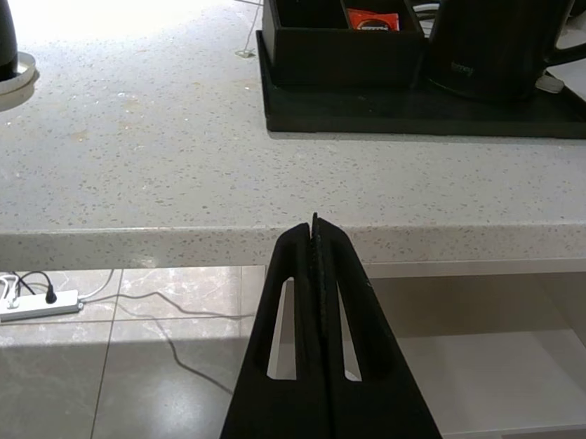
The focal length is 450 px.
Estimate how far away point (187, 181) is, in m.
0.368
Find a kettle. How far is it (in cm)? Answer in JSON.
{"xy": [493, 50], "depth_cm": 47.9}
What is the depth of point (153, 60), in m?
0.533
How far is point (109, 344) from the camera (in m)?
1.241
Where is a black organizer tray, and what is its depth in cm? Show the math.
Location: (421, 109)
Endpoints: (262, 80), (578, 138)
Size in pixels = √((578 - 262)² + (138 - 80)²) = 321 px
Physical size ≈ 34.0 cm
Distance from the camera = focal length × physical size / size in pixels = 450 × 34.0 / 321 = 47.7 cm
